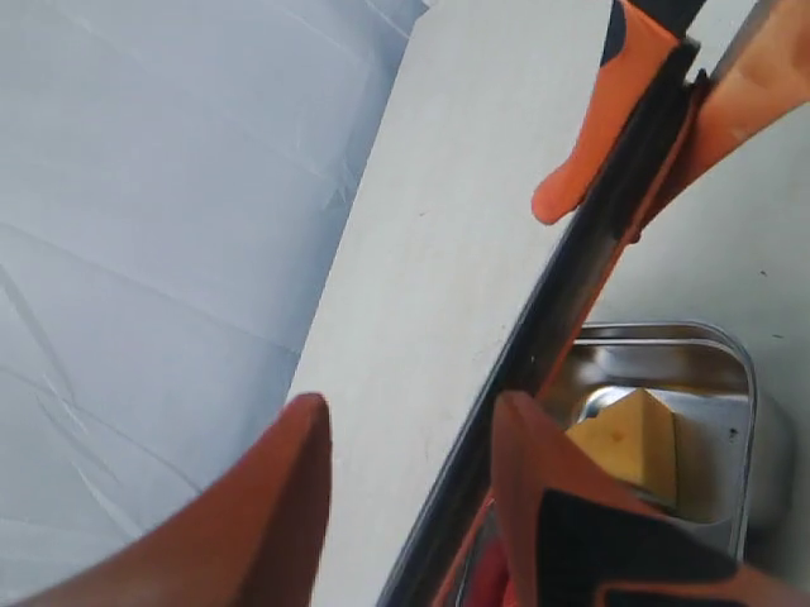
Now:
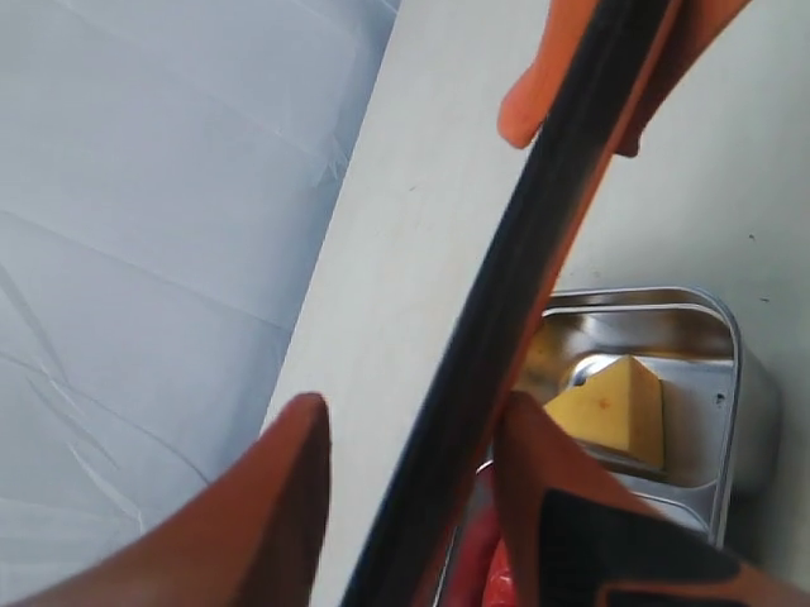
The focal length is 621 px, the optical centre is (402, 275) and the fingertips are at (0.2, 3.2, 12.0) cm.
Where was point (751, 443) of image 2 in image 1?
[765, 479]
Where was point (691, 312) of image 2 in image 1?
[705, 348]
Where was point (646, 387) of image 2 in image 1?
[659, 420]
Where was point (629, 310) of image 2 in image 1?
[643, 344]
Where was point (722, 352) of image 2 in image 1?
[735, 387]
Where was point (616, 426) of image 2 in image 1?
[630, 459]
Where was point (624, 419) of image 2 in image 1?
[637, 452]
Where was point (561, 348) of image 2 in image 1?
[572, 379]
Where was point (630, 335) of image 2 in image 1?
[643, 368]
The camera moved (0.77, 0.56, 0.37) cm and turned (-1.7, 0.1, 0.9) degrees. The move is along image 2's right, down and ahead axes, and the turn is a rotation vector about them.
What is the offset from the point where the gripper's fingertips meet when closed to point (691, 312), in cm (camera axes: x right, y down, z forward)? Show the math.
Match in image 1: (705, 348)
Lens distortion: small
Without the rotation = (705, 348) rotated by (1.7, -0.1, -0.9) degrees = (704, 325)
Shift in x = 704 − 691 = 13 px
Pixels from centre = 704 − 402 = 302 px
Depth = (focal length × move right − pixels from centre × move ahead) / shift = (621 × 0.77 − 302 × 0.37) / 13 = (478.17 − 111.74) / 13 = 366.43 / 13 = 28.2 cm
Right of the camera = (x − centre x) × depth / focal length = (691 − 402) × 28.2 / 621 = 13.1 cm
Down from the camera = (y − centre y) × depth / focal length = (312 − 275) × 28.2 / 621 = 1.7 cm
Offset = (right, down, depth) − fingertips = (13.1, 1.7, 28.2) − (0.2, 3.2, 12.0) = (12.9, -1.5, 16.2) cm
Between the fingers? no
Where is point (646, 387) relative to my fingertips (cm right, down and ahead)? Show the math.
Match in image 1: (659, 420)
Lens distortion: small
Without the rotation = (659, 420) rotated by (1.7, -0.1, -0.9) degrees = (658, 397)
Shift in x = 658 − 646 = 12 px
Pixels from centre = 658 − 402 = 256 px
Depth = (focal length × move right − pixels from centre × move ahead) / shift = (621 × 0.77 − 256 × 0.37) / 12 = (478.17 − 94.72) / 12 = 383.45 / 12 = 32.0 cm
Right of the camera = (x − centre x) × depth / focal length = (646 − 402) × 32.0 / 621 = 12.6 cm
Down from the camera = (y − centre y) × depth / focal length = (387 − 275) × 32.0 / 621 = 5.8 cm
Offset = (right, down, depth) − fingertips = (12.6, 5.8, 32.0) − (0.2, 3.2, 12.0) = (12.4, 2.6, 20.0) cm
Between the fingers? no
